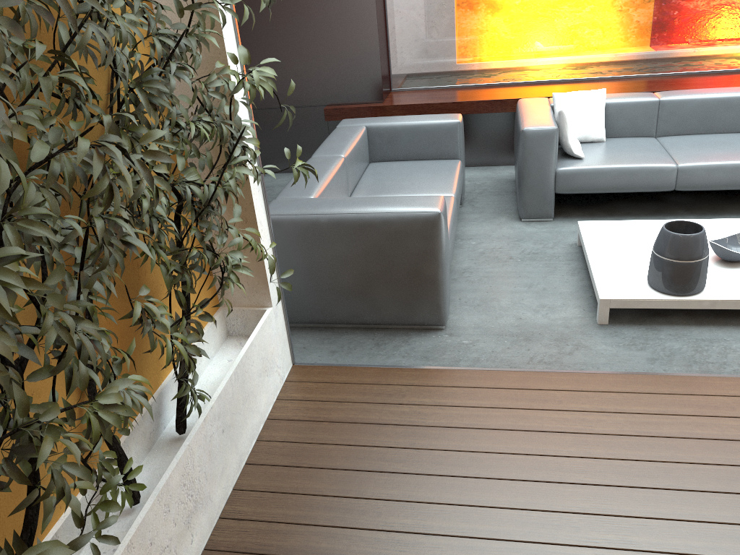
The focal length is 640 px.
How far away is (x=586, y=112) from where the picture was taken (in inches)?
180

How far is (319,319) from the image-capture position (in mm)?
3390

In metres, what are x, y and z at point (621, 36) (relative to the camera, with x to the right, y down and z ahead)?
(2.13, -2.04, 5.41)

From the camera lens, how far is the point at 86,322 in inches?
49.4

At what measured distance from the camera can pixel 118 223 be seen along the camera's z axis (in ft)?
4.22

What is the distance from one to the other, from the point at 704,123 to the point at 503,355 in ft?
9.06

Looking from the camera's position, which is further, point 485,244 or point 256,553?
point 485,244

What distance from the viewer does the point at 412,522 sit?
2199mm

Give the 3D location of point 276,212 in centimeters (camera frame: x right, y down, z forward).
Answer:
(-46, -32, 318)

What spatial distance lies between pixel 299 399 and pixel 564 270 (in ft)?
5.93

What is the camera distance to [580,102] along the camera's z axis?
4.57 metres

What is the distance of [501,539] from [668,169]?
2.95m

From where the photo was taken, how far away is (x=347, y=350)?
3220 millimetres

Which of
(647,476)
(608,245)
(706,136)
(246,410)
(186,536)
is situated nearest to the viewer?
(186,536)

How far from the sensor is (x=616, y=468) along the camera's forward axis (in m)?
2.34

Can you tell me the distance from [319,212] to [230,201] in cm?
59

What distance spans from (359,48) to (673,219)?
2.83 metres

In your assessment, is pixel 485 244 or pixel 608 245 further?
pixel 485 244

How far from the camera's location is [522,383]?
2832 mm

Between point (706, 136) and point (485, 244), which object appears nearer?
point (485, 244)

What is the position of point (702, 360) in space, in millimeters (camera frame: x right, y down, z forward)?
(1495, 375, 2879)

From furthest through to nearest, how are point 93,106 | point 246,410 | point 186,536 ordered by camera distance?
point 246,410, point 186,536, point 93,106

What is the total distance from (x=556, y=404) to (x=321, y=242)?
133 cm
